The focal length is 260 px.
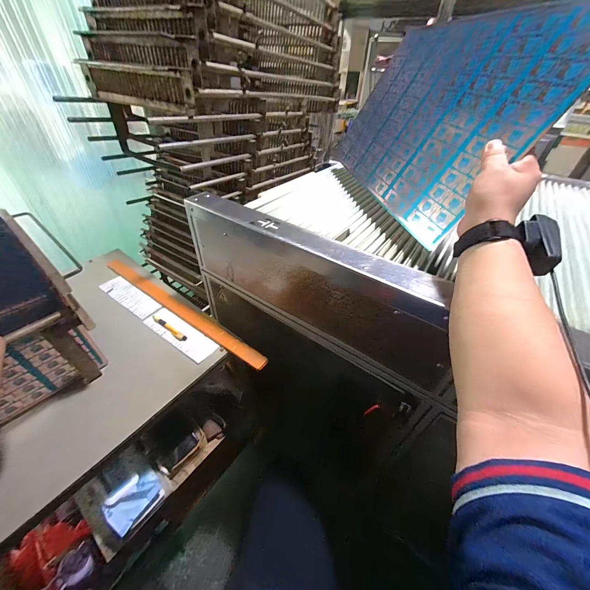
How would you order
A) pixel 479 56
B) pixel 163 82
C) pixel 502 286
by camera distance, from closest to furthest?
1. pixel 502 286
2. pixel 479 56
3. pixel 163 82

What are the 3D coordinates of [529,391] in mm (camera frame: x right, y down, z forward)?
(201, 83, 223)

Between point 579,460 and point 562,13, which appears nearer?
point 579,460

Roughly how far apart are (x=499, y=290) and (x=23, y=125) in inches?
68.37

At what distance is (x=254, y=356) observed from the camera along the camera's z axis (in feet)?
1.906

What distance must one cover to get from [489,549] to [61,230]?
1850 millimetres

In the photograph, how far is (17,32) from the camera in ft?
3.207

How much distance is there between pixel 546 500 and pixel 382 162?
55.7 cm

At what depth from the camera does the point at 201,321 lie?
0.653 metres

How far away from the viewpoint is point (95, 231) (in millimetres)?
1490

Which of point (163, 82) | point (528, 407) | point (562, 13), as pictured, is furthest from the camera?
point (163, 82)

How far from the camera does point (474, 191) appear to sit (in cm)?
32.7

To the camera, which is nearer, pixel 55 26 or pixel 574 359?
pixel 574 359

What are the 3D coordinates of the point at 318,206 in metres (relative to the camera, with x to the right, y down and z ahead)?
(0.052, -0.197, 0.585)

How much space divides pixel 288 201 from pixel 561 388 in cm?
52.9

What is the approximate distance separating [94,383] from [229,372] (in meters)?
0.343

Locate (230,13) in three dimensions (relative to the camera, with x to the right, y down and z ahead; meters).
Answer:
(-0.141, -0.612, 0.567)

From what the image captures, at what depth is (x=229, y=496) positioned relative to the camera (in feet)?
3.591

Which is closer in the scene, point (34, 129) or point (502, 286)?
point (502, 286)

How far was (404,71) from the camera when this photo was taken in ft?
1.876

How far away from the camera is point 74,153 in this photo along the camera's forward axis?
50.70 inches

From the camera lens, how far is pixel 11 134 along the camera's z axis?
42.14 inches

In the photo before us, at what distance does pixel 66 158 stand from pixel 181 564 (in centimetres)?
181.3
